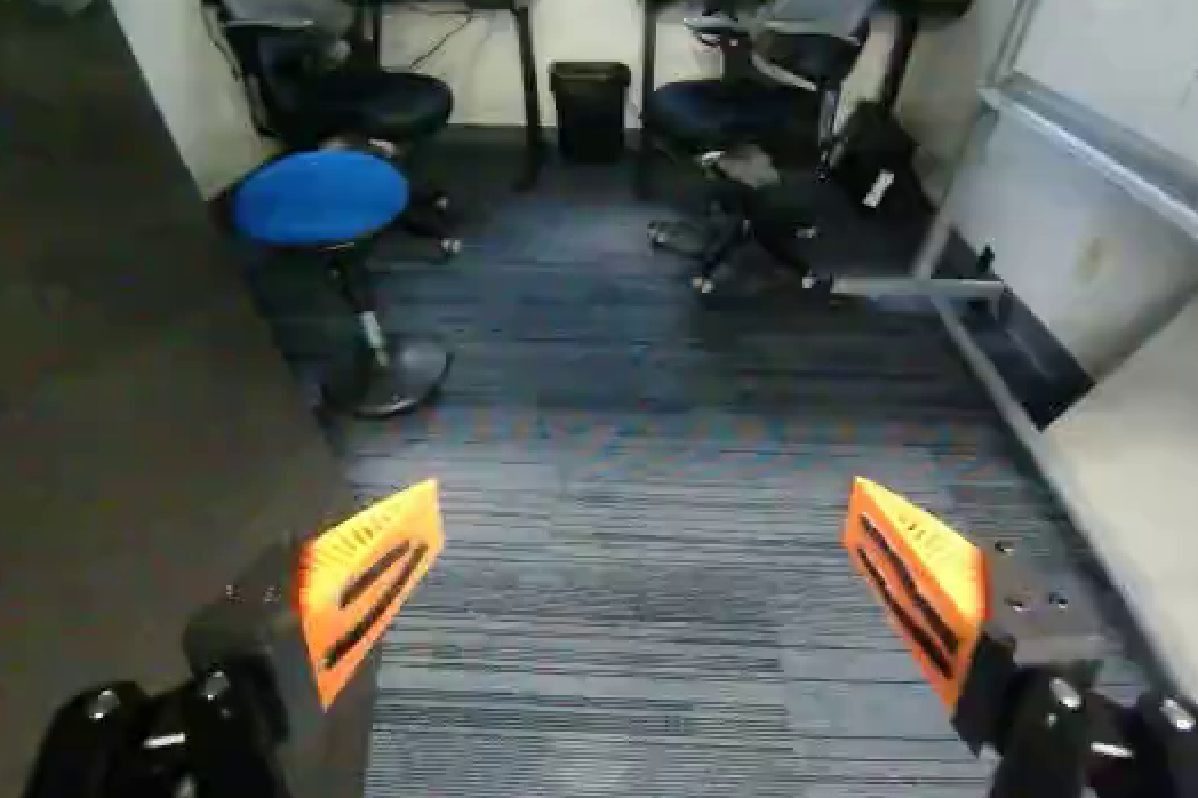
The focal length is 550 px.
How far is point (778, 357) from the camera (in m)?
1.594
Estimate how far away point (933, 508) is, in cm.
120.9
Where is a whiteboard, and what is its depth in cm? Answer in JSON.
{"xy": [1187, 14], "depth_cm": 86.1}
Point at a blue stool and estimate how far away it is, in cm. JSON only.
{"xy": [323, 200], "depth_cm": 107.8}
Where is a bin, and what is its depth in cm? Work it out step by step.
Pixel: (588, 90)
Edges: (556, 112), (623, 112)
Size in pixels = 623 - 556 = 67 px
Real size ≈ 30.6 cm
Distance = focal length · real size / size in pixels = 550 · 30.6 / 67 = 251.2 cm
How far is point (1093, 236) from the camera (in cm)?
140.1
